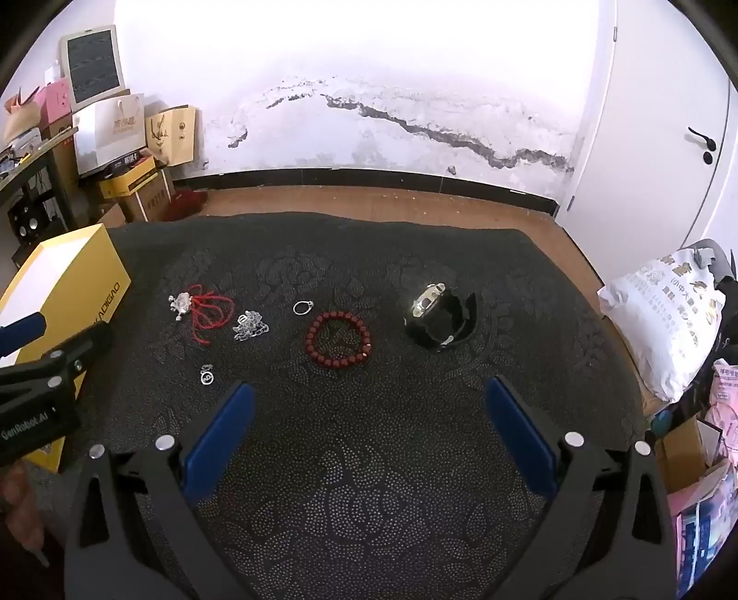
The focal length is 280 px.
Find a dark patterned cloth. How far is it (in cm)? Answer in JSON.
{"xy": [370, 480], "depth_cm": 18.9}
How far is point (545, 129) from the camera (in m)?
1.163
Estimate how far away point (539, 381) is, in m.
0.255
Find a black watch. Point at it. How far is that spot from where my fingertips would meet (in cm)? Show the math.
Where the fingertips would meet: at (373, 381), depth: about 12.9 cm
Black watch: at (437, 321), depth: about 26.4 cm
Forward = object depth - fingertip depth = 26.4 - 12.9 = 13.5 cm
Right of the fingertips: about 6.2 cm
Down from the fingertips: about -1.9 cm
Total distance = sqrt(forward^2 + right^2 + down^2) = sqrt(13.5^2 + 6.2^2 + (-1.9)^2) = 15.0 cm
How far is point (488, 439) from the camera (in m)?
0.215
